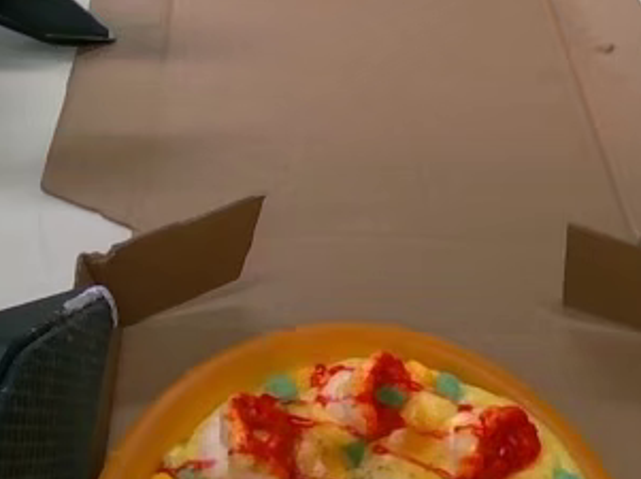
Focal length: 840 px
Depth to the spot at pixel (237, 435), please. (Unit: centimetres) Roughly is fine. Tell me briefly. Answer: Close to 26cm.
Is the gap between the camera and the spot at pixel (469, 292) smaller than 70cm? Answer: Yes.
Depth comparison between the spot at pixel (120, 454) and the spot at pixel (52, 230): which is farther? Tell me briefly. Answer: I'd go with the spot at pixel (52, 230).
Depth reading at the spot at pixel (514, 228)? (Unit: centimetres) Roughly is fine. Tell me briefly. Answer: The depth is 36cm.
Give me the direct distance from the spot at pixel (237, 435) to the spot at pixel (469, 292). (Unit: centimetres) Roughly is fine. Tell me briefly. Answer: ~12cm
Camera-wise, the spot at pixel (20, 450) or the spot at pixel (50, 111), which is closer? Tell me briefly. Answer: The spot at pixel (20, 450) is nearer the lens.
